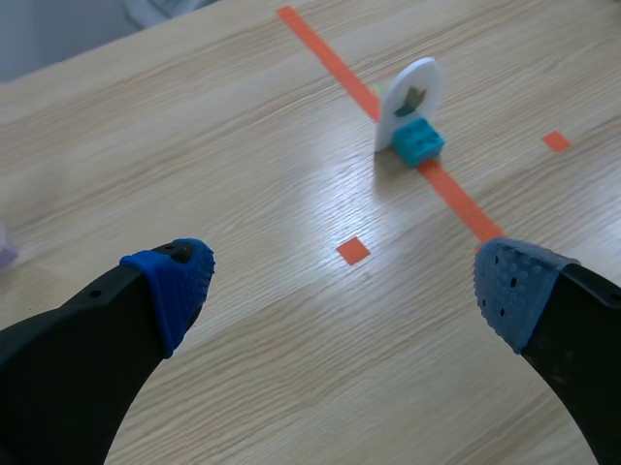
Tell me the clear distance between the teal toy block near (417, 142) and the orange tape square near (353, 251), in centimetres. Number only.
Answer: 8
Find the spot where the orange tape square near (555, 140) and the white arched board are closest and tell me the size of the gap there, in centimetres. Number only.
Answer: 11
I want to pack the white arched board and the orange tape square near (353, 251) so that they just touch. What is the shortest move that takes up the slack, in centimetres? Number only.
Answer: 9
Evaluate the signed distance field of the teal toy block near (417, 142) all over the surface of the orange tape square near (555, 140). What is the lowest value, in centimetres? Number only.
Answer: 10
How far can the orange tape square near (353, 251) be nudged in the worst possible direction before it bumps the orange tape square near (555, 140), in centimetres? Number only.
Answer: 20
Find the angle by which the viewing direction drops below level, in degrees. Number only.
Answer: 61
